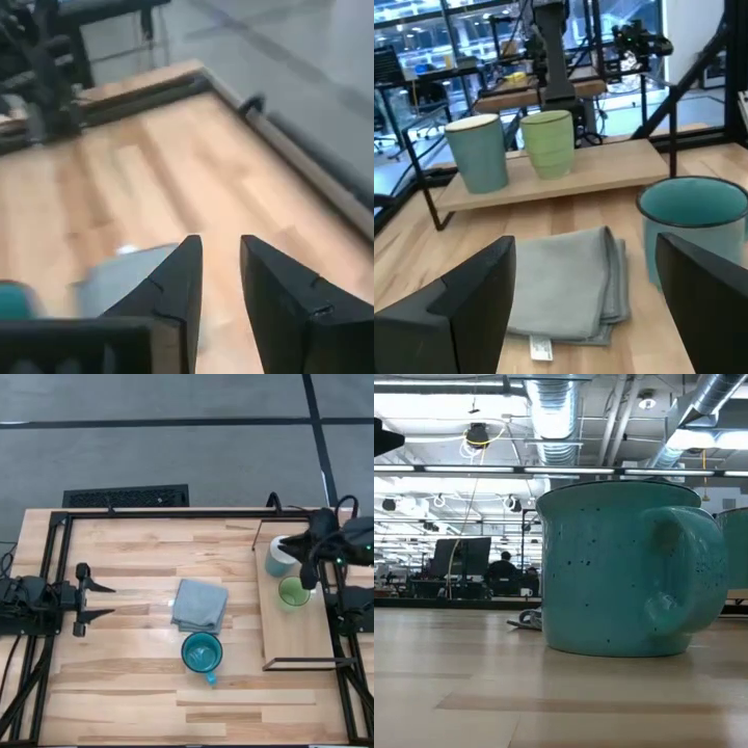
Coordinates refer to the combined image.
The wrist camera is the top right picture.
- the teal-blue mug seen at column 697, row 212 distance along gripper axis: 25.6 cm
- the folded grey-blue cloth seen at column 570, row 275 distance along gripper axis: 23.7 cm
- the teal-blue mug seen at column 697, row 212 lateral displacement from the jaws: right: 15.4 cm
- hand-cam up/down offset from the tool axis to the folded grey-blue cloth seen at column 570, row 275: down: 17.1 cm
